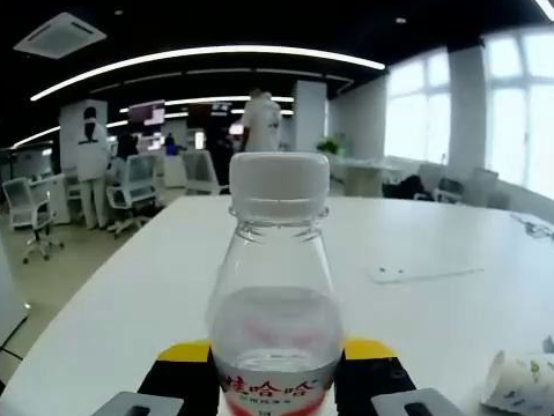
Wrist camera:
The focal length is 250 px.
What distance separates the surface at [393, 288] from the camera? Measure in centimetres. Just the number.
32.1
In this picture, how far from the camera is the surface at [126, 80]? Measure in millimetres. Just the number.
4121
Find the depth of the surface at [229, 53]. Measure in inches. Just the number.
158.8
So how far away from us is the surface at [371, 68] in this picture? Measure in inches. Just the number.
169.5
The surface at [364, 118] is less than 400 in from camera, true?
yes
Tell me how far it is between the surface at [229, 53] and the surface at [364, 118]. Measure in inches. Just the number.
123.3
